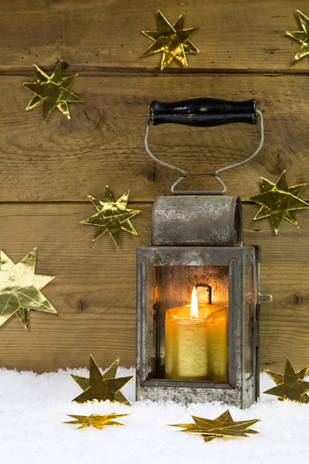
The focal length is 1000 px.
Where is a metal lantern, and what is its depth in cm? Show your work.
Pixel: (201, 280)
Opposite edges: (196, 400), (201, 99)
Size in the image = √((201 - 196)² + (400 - 99)²) = 301 px
Physical size ≈ 28.6 cm
Depth = focal length × physical size / size in the image = 1000 × 28.6 / 301 = 95.0 cm
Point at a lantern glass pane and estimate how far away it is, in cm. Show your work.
Pixel: (249, 322)
Opposite edges: (248, 378), (250, 264)
Size in the image = √((250 - 248)² + (378 - 264)²) = 114 px
Physical size ≈ 11.0 cm
Depth = focal length × physical size / size in the image = 1000 × 11.0 / 114 = 96.5 cm
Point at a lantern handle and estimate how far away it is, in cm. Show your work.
Pixel: (213, 175)
Opposite edges: (153, 159), (258, 153)
Size in the image = √((258 - 153)² + (159 - 153)²) = 105 px
Physical size ≈ 10.5 cm
Depth = focal length × physical size / size in the image = 1000 × 10.5 / 105 = 100.0 cm
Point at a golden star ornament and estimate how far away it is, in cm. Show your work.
Pixel: (219, 427)
Opposite edges: (171, 426), (259, 421)
Size in the image = √((259 - 171)² + (426 - 421)²) = 88 px
Physical size ≈ 7.5 cm
Depth = focal length × physical size / size in the image = 1000 × 7.5 / 88 = 85.2 cm
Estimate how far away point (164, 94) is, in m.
1.083
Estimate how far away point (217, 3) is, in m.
1.078
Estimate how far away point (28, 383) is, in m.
1.060
